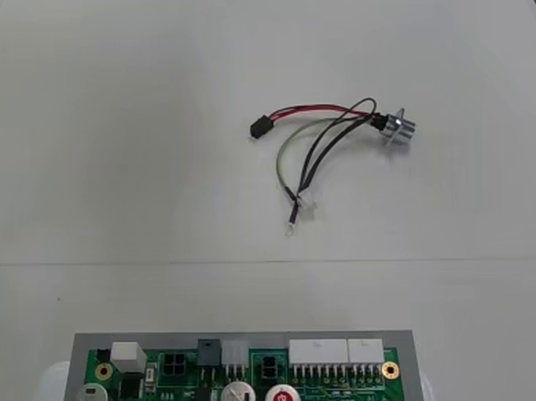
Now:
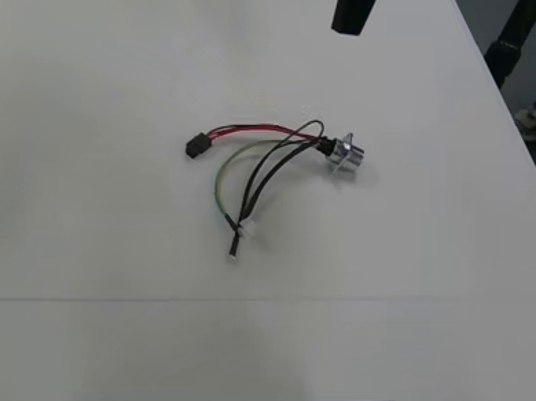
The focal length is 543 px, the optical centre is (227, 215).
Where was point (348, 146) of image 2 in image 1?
[399, 120]
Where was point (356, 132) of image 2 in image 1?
[410, 107]
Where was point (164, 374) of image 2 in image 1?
[231, 324]
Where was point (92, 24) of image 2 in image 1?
[166, 23]
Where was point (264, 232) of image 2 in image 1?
[320, 202]
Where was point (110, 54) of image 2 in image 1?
[182, 49]
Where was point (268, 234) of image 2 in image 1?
[324, 203]
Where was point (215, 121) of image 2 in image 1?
[276, 104]
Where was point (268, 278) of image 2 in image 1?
[324, 242]
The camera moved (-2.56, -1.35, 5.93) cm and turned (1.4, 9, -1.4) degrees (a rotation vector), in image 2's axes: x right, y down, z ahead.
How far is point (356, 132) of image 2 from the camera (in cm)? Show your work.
In image 1: (410, 107)
Lens distortion: small
Corrected for the turn = (410, 107) rotated by (-1.4, -9, 1.4) degrees = (321, 128)
Shift in x = 321 - 356 = -35 px
Pixels from centre = 321 - 227 = 94 px
Depth = (focal length * move right - pixels from centre * move ahead) / shift = (543 * (-2.56) - 94 * 5.93) / (-35) = (-1390.08 - 557.42) / (-35) = -1947.5 / (-35) = 55.6 cm
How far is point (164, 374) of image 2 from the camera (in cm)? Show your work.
In image 1: (231, 324)
Lens distortion: small
Corrected for the turn = (231, 324) rotated by (-1.4, -9, 1.4) degrees = (142, 338)
Shift in y = 338 - 374 = -36 px
Pixels from centre = 338 - 215 = 123 px
Depth = (focal length * move down - pixels from centre * move ahead) / shift = (543 * (-1.35) - 123 * 5.93) / (-36) = (-733.05 - 729.39) / (-36) = -1462.44 / (-36) = 40.6 cm
